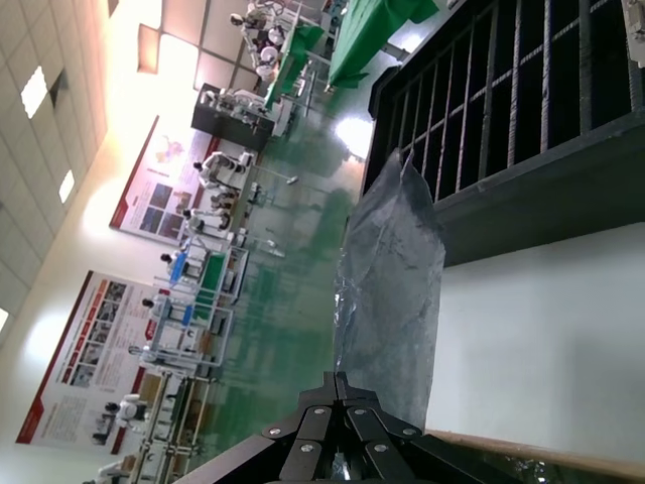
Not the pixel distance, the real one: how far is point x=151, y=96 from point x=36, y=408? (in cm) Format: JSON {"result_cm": 559.2}
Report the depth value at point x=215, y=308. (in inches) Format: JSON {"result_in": 241.0}
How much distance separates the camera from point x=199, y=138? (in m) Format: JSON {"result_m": 7.467}
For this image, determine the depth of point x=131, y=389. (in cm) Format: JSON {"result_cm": 634.7}
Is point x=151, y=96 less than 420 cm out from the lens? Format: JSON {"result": false}
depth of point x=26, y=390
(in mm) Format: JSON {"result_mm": 5921}
